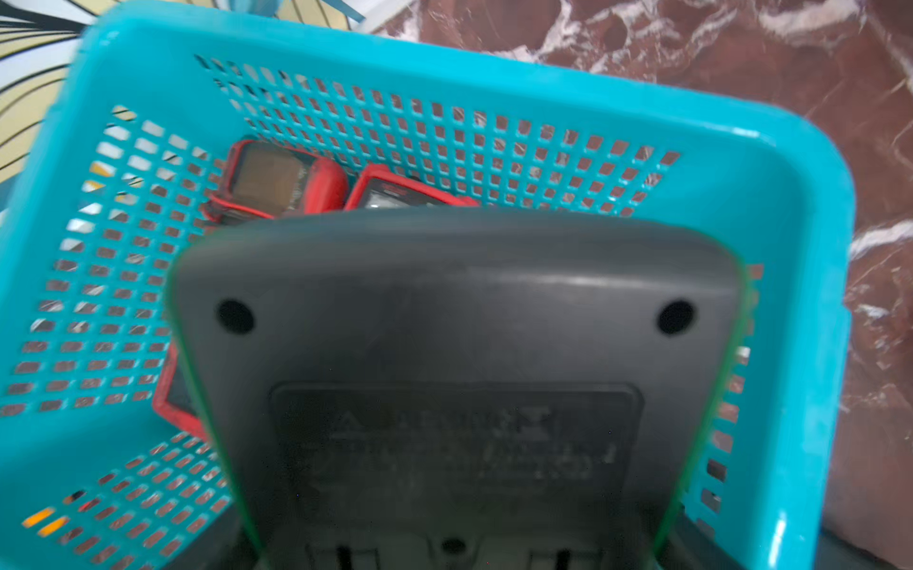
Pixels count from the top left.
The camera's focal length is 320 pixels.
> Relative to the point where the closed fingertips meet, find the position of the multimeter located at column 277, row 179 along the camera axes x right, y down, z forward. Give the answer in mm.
(-113, -113, 116)
